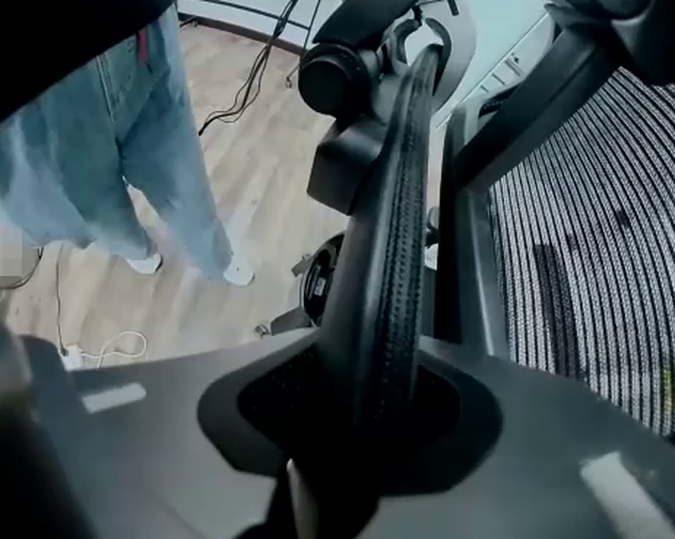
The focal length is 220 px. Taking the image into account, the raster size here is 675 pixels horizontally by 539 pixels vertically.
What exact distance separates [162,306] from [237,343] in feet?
1.133

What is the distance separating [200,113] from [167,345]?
1.260m

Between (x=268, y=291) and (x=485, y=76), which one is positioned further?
(x=485, y=76)

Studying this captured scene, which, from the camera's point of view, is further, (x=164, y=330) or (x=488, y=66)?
(x=488, y=66)

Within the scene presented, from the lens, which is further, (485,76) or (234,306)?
(485,76)

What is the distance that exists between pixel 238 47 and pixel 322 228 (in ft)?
5.948

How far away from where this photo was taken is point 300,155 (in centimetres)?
119.5

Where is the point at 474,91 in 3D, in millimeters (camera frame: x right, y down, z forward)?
(1193, -1518, 1312)

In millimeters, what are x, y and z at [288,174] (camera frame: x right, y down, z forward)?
(-281, -519, 1141)

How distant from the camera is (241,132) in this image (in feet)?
3.587

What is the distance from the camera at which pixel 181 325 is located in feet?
2.700

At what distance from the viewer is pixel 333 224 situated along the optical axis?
3.841 ft

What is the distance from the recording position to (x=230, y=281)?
2.998 feet

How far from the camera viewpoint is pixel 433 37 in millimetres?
1010

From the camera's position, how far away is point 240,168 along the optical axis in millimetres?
1049

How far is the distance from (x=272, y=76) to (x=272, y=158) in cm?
85.6

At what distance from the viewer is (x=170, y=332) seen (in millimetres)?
799
